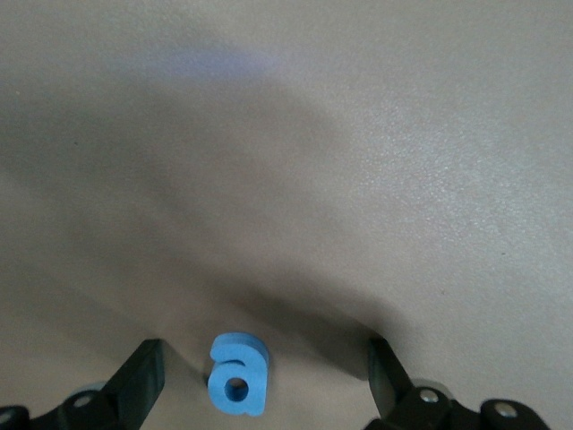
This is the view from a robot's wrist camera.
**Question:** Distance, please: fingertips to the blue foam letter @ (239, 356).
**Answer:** That's about 1.2 in.

